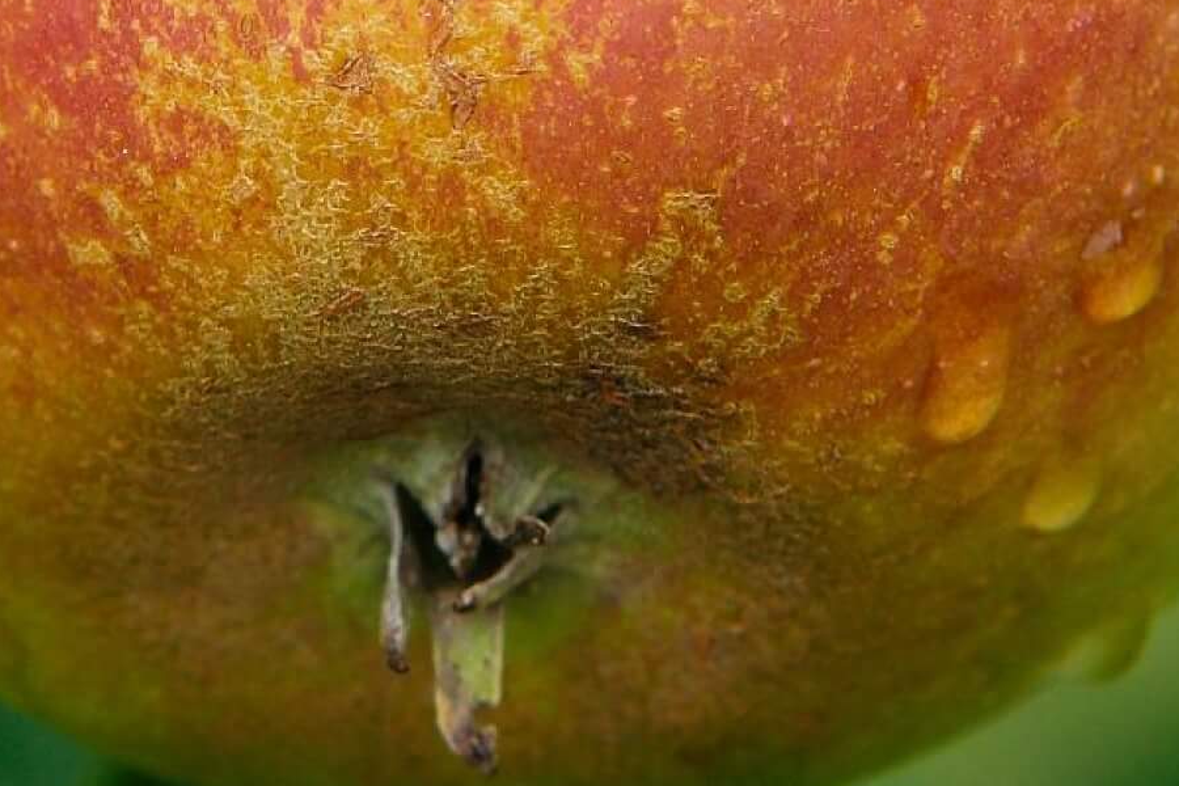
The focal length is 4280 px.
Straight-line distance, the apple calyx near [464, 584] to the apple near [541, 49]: 2.7 centimetres.
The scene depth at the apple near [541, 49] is 17.5 centimetres.
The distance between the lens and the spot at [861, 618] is 18.9 centimetres.
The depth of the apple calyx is 18.7 centimetres.
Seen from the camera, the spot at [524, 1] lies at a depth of 17.5 centimetres.
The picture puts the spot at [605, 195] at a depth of 17.6 centimetres.
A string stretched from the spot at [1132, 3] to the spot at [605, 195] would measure 2.4 centimetres.
